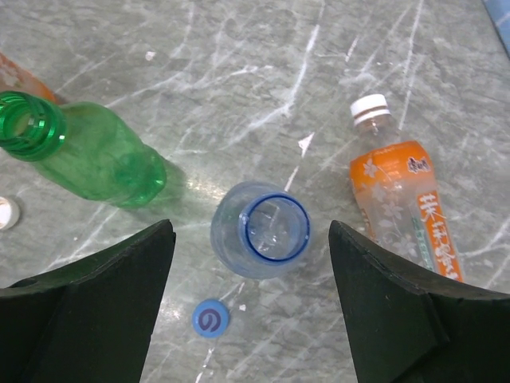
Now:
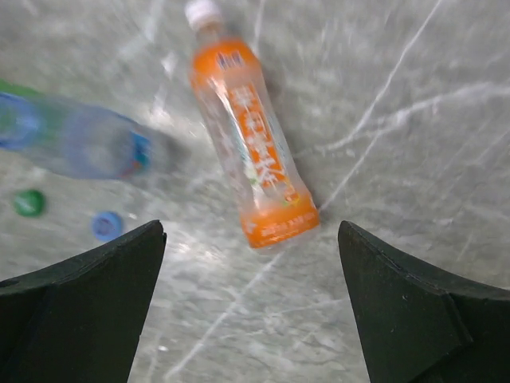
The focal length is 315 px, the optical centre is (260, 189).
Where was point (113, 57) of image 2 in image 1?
[242, 126]
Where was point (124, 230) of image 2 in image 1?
[232, 324]
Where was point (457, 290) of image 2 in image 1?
on the gripper
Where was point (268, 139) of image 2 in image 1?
[451, 252]
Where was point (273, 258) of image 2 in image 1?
hidden
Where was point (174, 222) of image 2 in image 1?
[295, 320]
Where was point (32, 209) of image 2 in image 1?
hidden
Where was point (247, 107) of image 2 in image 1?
[433, 216]
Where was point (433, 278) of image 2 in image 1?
on the gripper
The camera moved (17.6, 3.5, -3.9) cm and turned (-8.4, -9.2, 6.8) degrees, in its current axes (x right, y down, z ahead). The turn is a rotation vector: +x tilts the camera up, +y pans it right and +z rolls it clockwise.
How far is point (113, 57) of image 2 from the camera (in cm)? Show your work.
Same point in image 1: (242, 126)
Lens distortion: small
With the camera's turn undone = (242, 126) rotated by (8.4, 9.2, -6.8) degrees = (282, 76)
Shift in x = 282 - 113 = 169 px
Pixels from centre = 282 - 260 = 22 px
Depth = (focal length × move right - pixels from centre × move ahead) / shift = (315 × 17.6 - 22 × (-3.9)) / 169 = (5544 - (-85.8)) / 169 = 5629.8 / 169 = 33.3 cm
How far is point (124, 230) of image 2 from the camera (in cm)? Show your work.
Same point in image 1: (232, 324)
Lens distortion: small
With the camera's turn undone = (232, 324) rotated by (8.4, 9.2, -6.8) degrees = (296, 272)
Shift in x = 296 - 124 = 172 px
Pixels from centre = 296 - 260 = 36 px
Depth = (focal length × move right - pixels from centre × move ahead) / shift = (315 × 17.6 - 36 × (-3.9)) / 172 = (5544 - (-140.4)) / 172 = 5684.4 / 172 = 33.0 cm
